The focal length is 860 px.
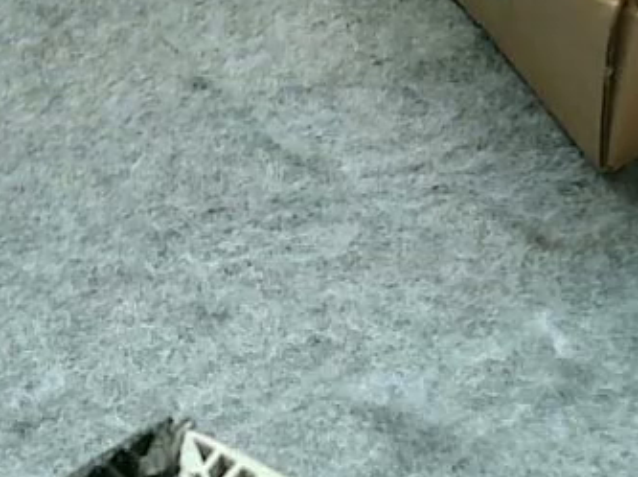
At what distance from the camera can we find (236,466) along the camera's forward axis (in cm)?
11.5

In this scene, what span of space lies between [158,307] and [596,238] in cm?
9.7

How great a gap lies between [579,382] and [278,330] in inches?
2.44

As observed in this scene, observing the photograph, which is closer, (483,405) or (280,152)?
(483,405)

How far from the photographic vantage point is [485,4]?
20.2 centimetres

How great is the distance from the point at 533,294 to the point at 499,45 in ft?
0.202

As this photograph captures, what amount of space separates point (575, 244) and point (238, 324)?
0.239ft

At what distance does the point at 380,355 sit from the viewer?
182 mm

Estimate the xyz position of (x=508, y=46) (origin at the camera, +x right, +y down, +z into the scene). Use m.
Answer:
(0.041, -0.042, 0.202)

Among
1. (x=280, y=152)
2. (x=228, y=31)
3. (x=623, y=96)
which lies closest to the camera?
(x=623, y=96)

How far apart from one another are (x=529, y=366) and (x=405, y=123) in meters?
0.066

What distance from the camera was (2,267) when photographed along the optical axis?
21.8 cm

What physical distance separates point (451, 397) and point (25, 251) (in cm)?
11.5

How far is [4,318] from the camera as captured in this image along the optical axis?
0.210 metres

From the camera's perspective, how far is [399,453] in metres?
0.171

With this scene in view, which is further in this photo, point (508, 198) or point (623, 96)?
point (508, 198)

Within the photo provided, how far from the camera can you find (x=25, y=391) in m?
0.198

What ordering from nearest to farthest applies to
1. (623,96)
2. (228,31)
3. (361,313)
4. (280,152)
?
(623,96) < (361,313) < (280,152) < (228,31)

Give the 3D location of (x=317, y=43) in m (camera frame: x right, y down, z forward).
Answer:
(-0.001, -0.050, 0.228)

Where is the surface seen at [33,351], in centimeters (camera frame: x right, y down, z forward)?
(-6.9, 2.7, 20.3)

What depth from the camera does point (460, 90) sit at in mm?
210

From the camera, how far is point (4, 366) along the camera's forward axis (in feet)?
0.666

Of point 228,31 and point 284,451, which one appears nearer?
point 284,451
